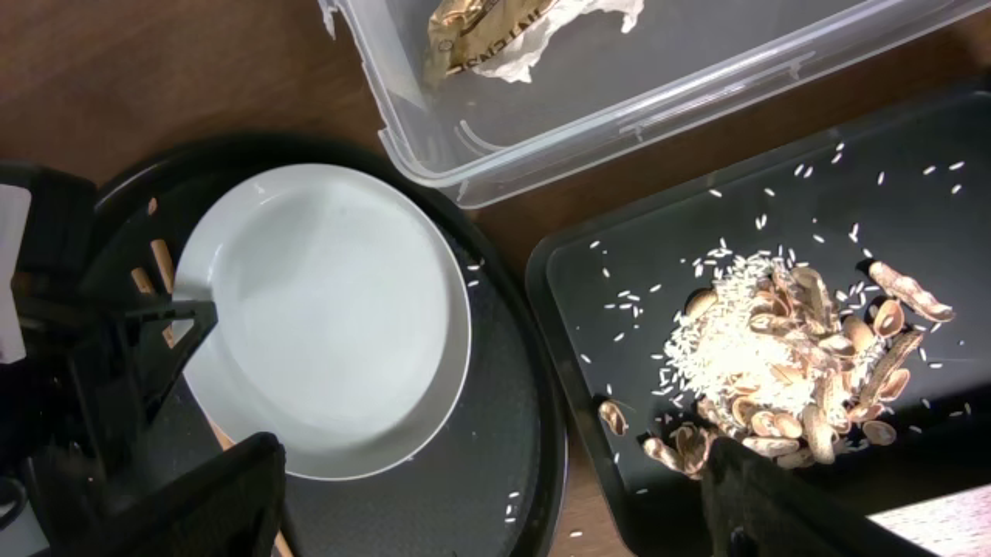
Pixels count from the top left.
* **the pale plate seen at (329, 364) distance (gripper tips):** 24.1 cm.
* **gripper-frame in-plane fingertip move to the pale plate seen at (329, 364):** Left 10.2 cm, down 10.8 cm.
